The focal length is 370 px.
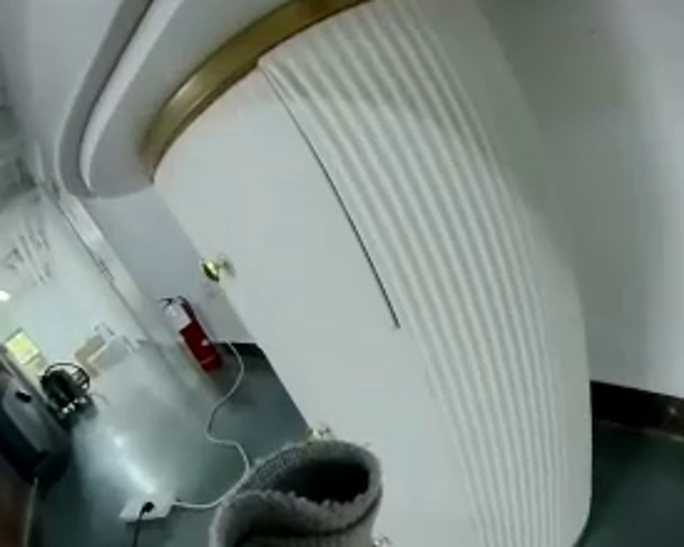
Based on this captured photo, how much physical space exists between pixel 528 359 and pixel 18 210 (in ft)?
15.711

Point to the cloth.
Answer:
(294, 510)

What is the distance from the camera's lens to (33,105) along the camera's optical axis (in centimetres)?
199.0

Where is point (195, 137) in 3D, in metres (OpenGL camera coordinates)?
(-0.110, 0.114, -0.295)

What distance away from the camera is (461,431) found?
34.4cm

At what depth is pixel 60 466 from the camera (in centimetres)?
150.2

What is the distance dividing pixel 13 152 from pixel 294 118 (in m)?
3.953

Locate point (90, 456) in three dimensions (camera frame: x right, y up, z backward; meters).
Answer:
(-1.301, -0.907, -1.499)

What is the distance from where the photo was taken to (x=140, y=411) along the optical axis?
1804mm

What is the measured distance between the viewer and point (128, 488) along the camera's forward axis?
1082mm

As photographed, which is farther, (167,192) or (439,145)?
(167,192)

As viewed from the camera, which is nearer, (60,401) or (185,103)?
(185,103)

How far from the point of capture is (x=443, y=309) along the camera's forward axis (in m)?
0.313

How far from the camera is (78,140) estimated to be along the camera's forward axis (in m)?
0.266

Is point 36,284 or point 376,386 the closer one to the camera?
point 376,386

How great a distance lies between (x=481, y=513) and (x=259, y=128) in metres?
0.438

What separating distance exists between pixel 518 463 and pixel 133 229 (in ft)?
7.180

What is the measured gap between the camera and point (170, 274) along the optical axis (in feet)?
6.549
